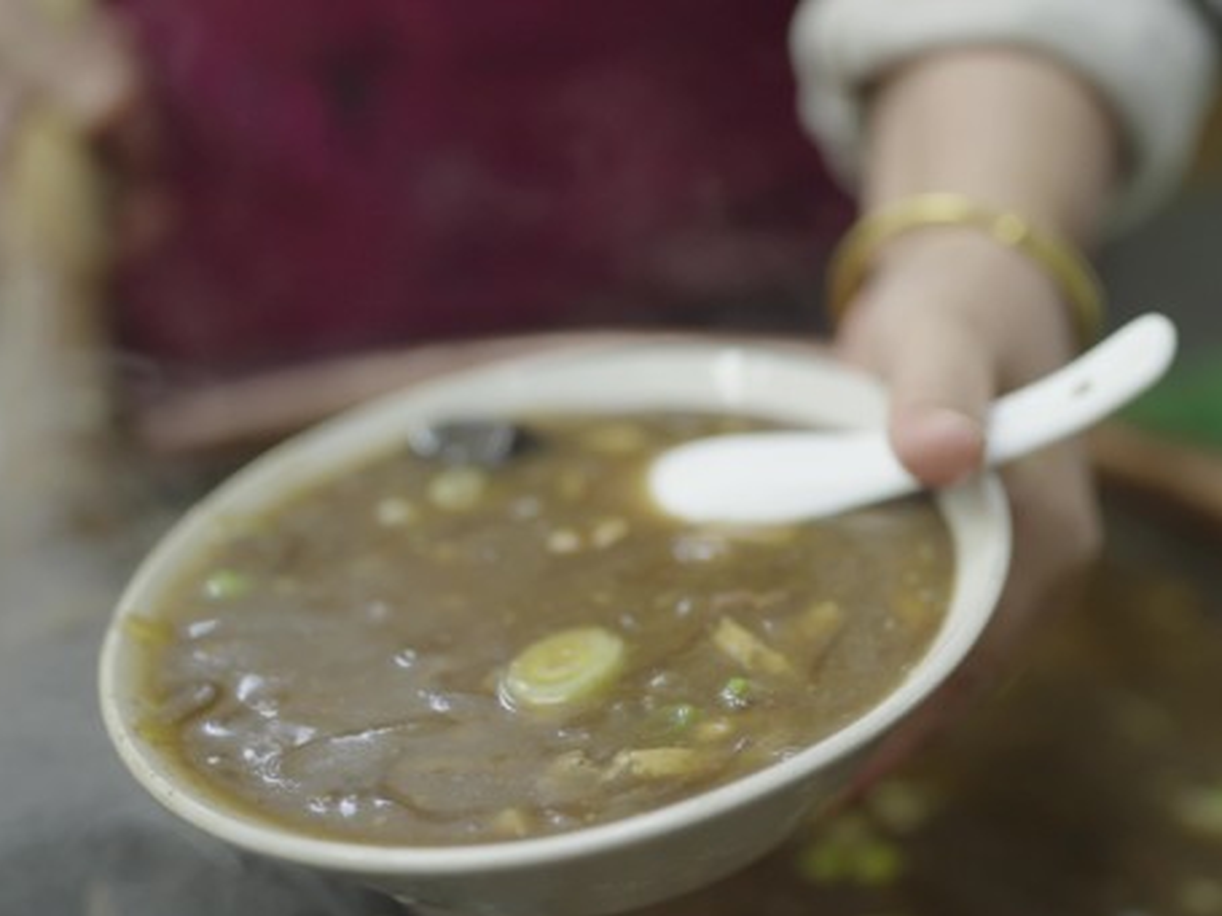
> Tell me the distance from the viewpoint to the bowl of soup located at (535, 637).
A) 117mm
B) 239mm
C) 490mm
C) 490mm
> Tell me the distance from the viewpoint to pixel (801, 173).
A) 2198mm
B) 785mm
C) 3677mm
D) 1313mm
B) 785mm
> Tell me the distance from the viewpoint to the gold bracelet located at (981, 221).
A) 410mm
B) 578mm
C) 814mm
B) 578mm
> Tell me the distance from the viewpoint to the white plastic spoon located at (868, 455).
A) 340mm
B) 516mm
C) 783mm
B) 516mm
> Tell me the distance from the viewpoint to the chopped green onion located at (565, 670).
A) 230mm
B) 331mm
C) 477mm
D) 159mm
C) 477mm
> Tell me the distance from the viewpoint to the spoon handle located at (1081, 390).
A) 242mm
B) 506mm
B) 506mm
